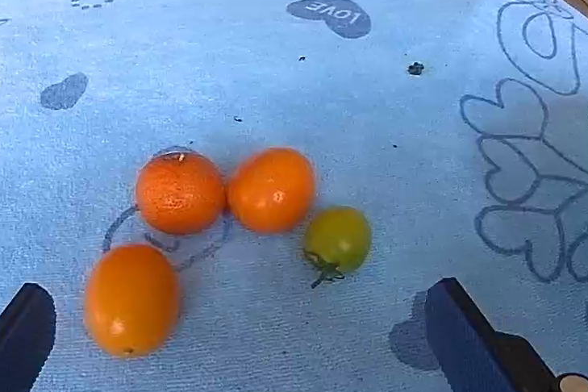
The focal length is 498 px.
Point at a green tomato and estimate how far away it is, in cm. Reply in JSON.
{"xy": [335, 240], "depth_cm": 19.5}
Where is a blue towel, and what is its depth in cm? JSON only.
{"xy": [84, 68], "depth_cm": 32.4}
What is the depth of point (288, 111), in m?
0.29
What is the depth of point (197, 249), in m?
0.22
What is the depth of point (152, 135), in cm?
27.4
